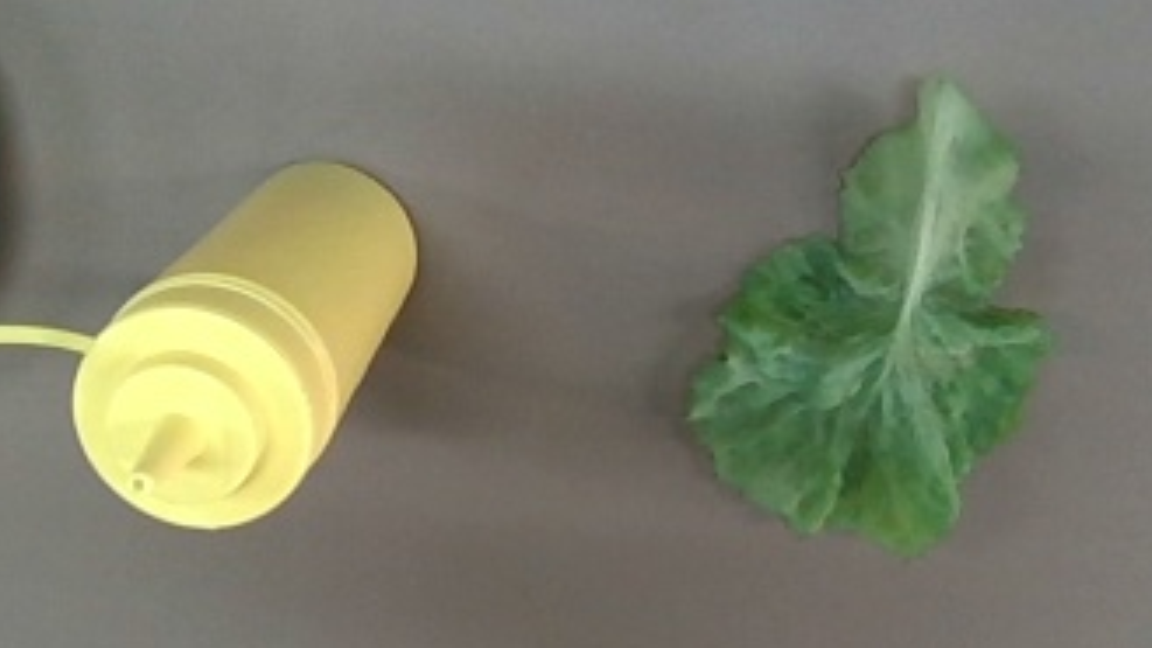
narrower than 2 inches, the lettuce leaf? Answer yes or no.
no
